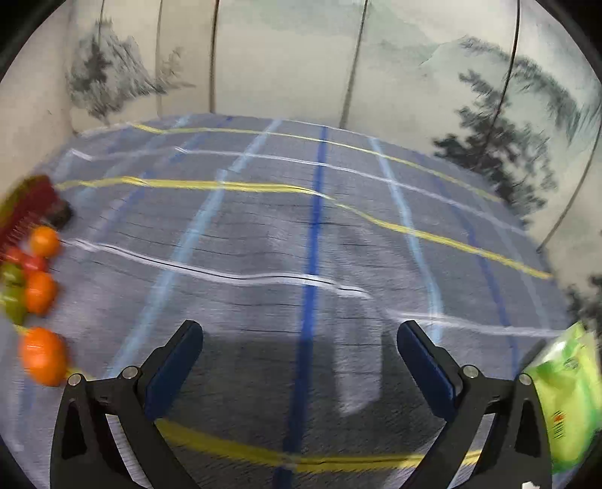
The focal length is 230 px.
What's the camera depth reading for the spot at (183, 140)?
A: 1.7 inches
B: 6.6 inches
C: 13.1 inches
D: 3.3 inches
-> C
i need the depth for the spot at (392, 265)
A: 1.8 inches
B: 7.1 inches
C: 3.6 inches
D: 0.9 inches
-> B
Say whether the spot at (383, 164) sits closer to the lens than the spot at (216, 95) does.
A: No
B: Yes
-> B
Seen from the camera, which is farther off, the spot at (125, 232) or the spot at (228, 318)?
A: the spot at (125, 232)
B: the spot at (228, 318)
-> A
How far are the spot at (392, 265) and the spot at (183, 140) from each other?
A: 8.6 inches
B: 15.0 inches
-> B
